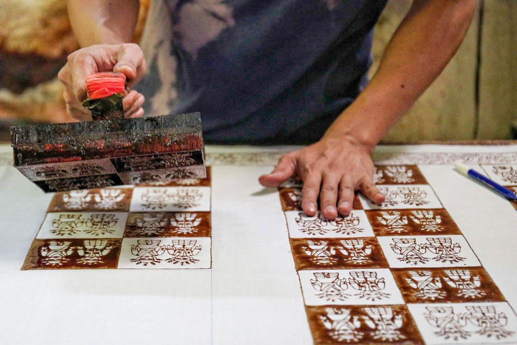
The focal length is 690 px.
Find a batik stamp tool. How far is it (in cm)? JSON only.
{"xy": [110, 147], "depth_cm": 72.6}
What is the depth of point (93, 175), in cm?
76.3
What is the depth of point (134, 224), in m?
0.796
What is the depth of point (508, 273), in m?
0.729
